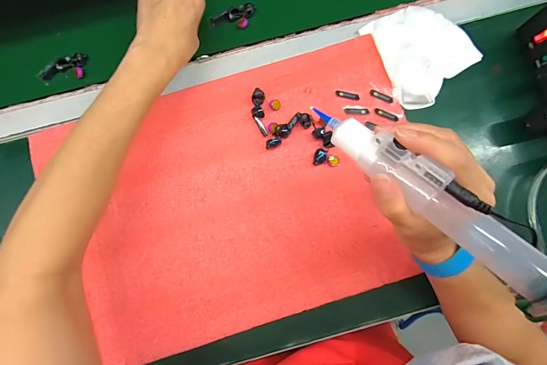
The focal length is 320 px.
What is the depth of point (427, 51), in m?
0.360
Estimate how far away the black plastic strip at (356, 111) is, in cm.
35.8
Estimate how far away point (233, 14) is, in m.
0.385
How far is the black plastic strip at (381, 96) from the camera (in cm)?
35.8
